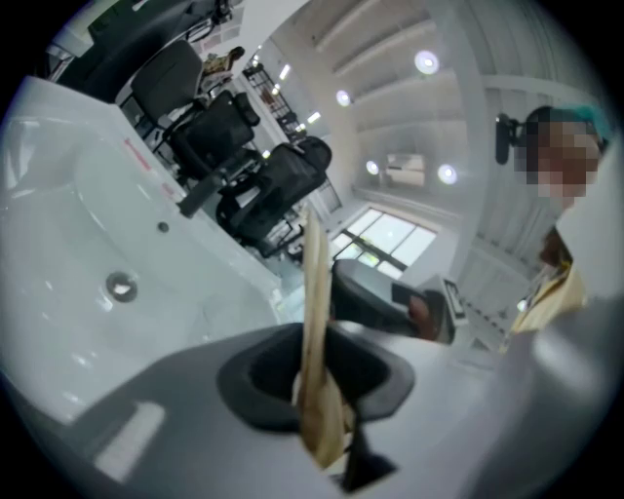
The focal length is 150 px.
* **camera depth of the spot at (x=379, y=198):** 5.55 metres
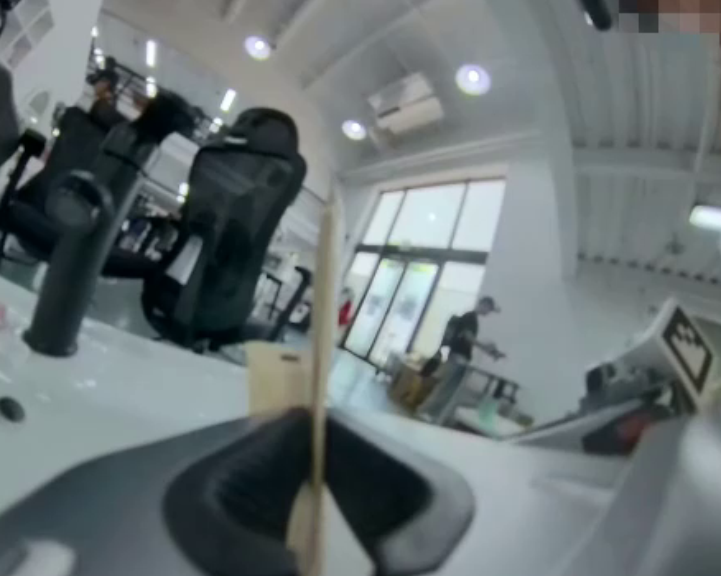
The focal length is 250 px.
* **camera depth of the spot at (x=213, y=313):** 0.65 metres
